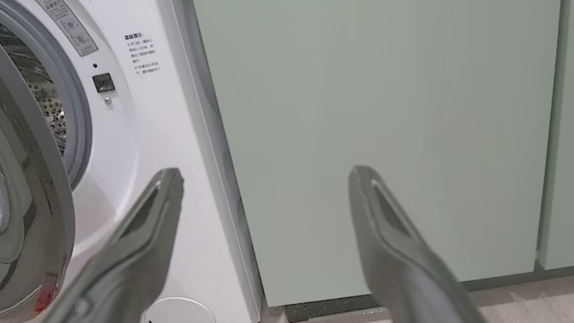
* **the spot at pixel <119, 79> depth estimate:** 20 inches
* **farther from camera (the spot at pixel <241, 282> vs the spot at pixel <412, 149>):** The spot at pixel <241, 282>
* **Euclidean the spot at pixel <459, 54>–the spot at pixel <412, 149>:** 5 inches
